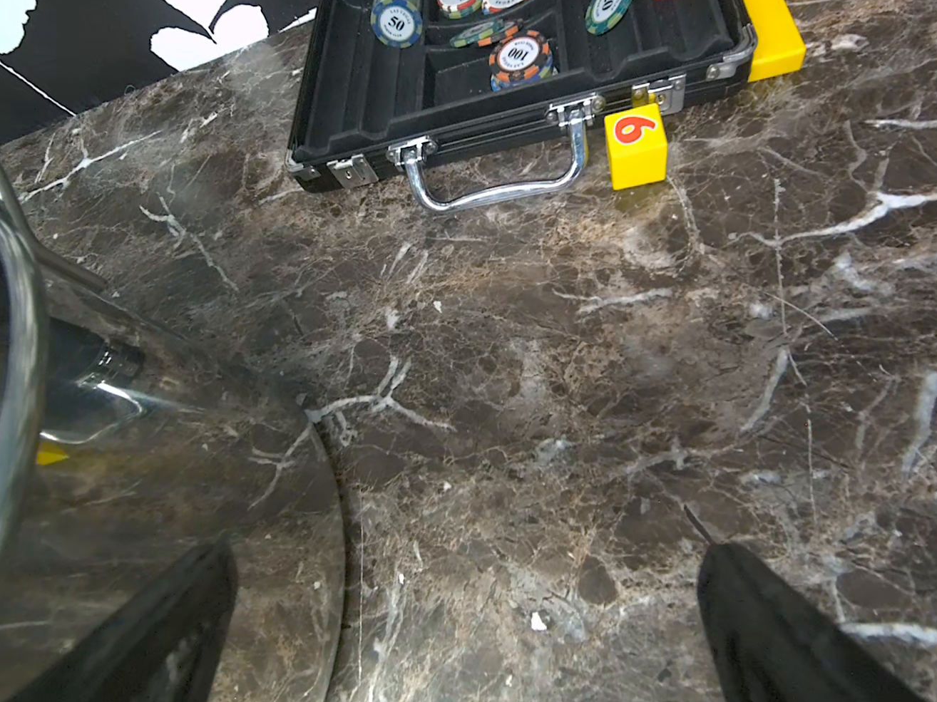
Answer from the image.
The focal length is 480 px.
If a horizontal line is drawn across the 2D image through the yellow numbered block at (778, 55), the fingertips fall below it.
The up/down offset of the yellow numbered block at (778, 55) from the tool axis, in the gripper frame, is 7.8 centimetres up.
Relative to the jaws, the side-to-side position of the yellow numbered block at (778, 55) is 16.5 centimetres right.
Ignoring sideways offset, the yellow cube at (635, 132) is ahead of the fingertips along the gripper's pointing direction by 19.1 centimetres.
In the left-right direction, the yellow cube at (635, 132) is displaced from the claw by 8.8 centimetres right.
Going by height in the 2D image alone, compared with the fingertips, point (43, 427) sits higher.
